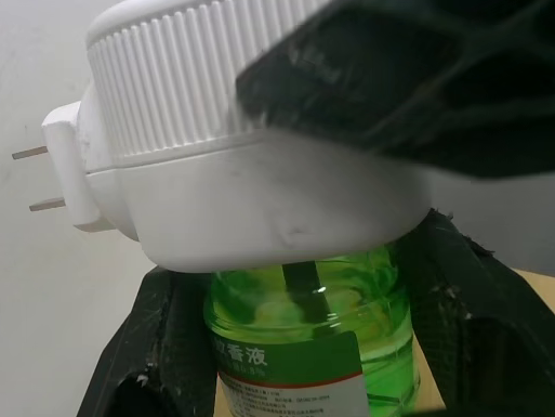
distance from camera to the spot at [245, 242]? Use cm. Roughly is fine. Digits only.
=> 6
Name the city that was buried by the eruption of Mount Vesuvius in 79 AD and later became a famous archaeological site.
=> Pompeii was buried by the eruption of Mount Vesuvius in 79 AD.
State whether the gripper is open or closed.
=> Partly open, around an object
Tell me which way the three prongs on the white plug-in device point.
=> The device shows two prongs, not three, and they point to the left.
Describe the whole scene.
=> A white plastic plug-in device with a ribbed top and two metal prongs is fitted onto a clear bottle of green liquid, which has a label with Chinese text. Dark, worn gripper fingers surround it at close range. Behind it are a plain pale grey wall and a bit of a tan surface.
